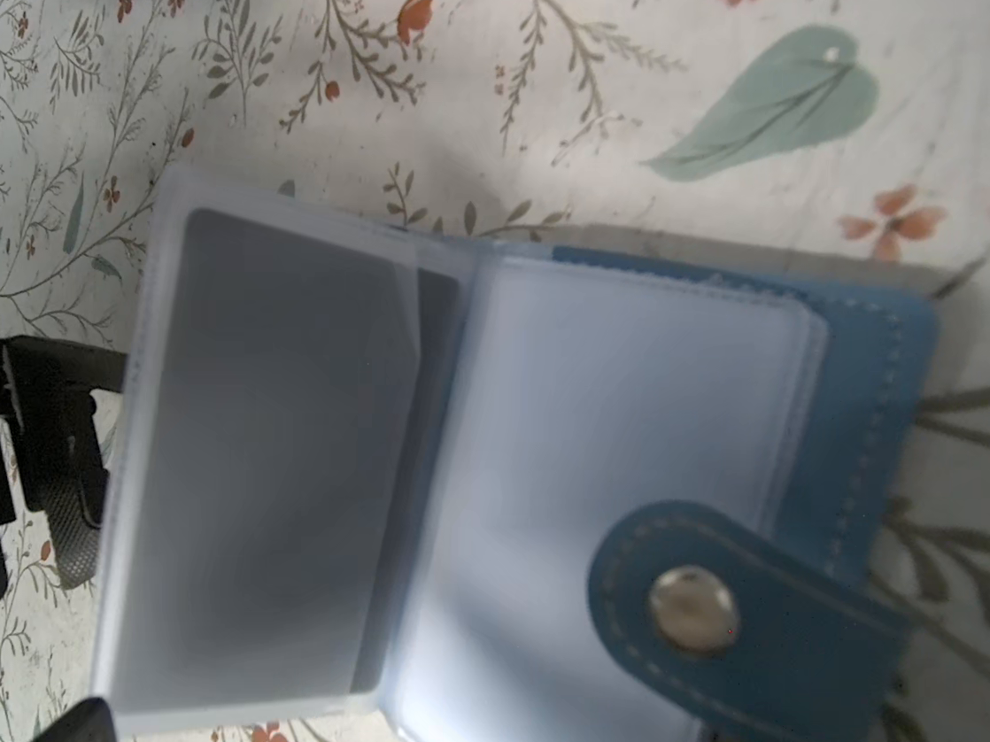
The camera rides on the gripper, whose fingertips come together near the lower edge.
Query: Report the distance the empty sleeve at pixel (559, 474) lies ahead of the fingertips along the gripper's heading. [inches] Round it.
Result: 1in ahead.
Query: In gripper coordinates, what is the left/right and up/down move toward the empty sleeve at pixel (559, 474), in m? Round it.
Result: It's 0.03m right and 0.03m up.
